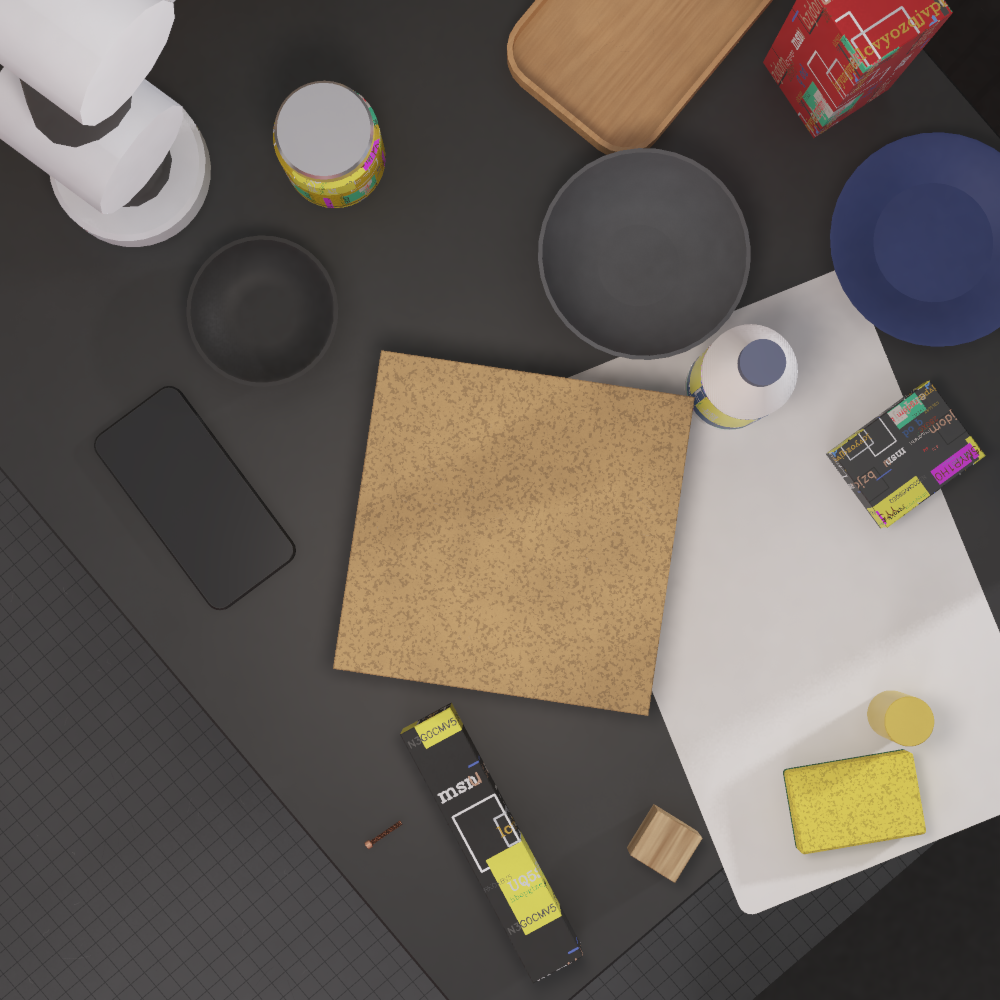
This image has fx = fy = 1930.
- Not the pixel distance, the real one: how far is the plate near x=923, y=239 from the box near x=492, y=842?
- About 55 centimetres.
- Give me the direct distance from the bottle near x=741, y=377 to the spot at pixel x=520, y=389.
- approx 18 centimetres
- Looking at this photo, what's the depth of the plate near x=923, y=239?
- Roughly 144 centimetres.
- Estimate the distance from the camera to the bottle near x=741, y=377.
- Approximately 126 centimetres.
- Distance from the spot at pixel x=635, y=36 to the spot at pixel x=524, y=586?
- Somewhere around 42 centimetres.
